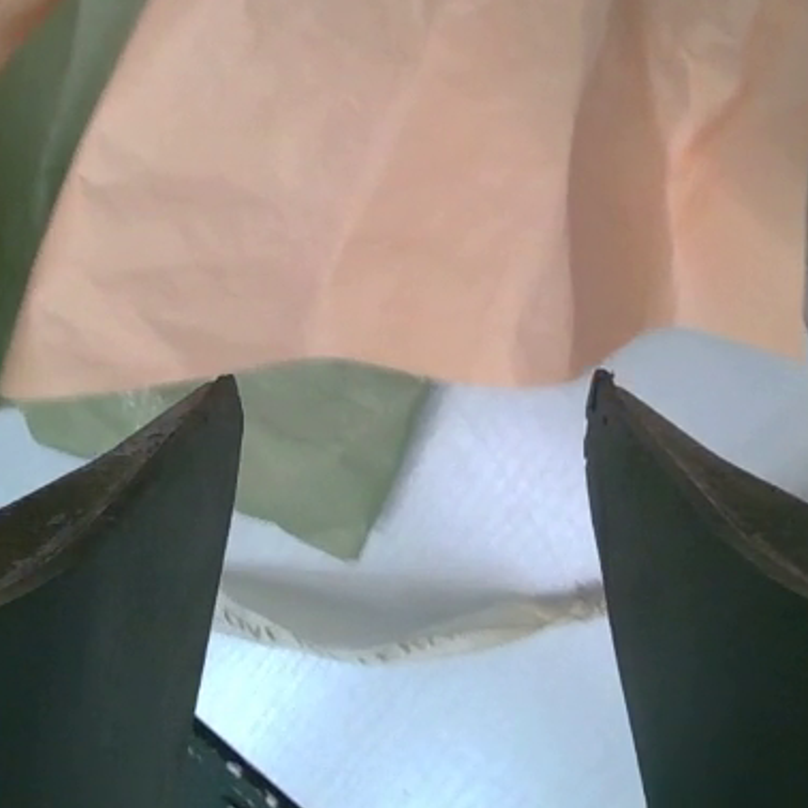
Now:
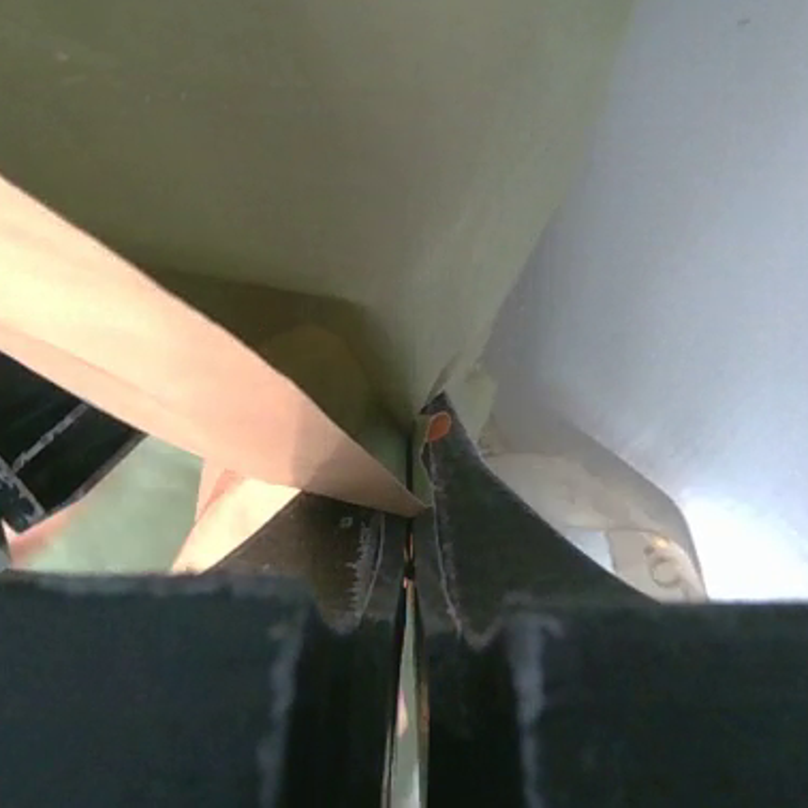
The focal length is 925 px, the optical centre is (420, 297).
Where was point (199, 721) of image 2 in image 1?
on the gripper
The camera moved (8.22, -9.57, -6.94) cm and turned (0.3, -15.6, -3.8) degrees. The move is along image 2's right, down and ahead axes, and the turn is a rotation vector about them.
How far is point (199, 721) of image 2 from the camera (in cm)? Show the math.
In image 1: it moves with the camera, so can't triangulate
Depth ≈ 3.0 cm
